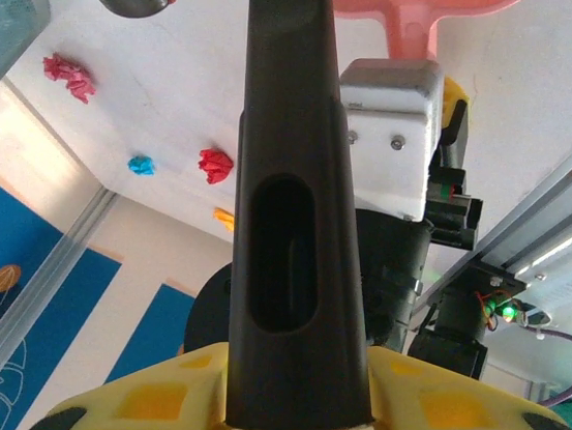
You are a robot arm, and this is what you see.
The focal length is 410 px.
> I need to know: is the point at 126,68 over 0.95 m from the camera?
No.
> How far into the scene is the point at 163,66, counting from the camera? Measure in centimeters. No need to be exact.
42 cm.
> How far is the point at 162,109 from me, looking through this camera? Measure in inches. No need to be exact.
19 in.
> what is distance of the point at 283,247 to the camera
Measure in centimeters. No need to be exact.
8 cm.
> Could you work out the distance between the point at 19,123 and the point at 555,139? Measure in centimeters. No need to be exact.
79 cm.
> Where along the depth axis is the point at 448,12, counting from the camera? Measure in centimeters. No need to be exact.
21 cm.
